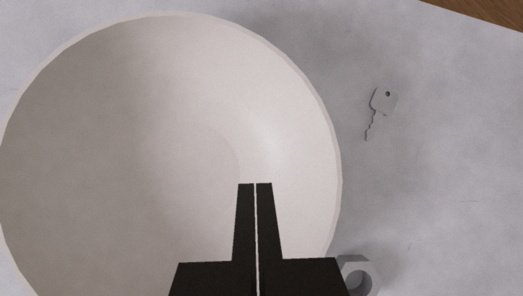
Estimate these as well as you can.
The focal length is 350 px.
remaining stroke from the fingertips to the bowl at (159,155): 11.4cm.
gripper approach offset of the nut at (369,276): 9.0cm.
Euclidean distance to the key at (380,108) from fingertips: 16.9cm.
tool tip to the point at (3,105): 21.0cm.
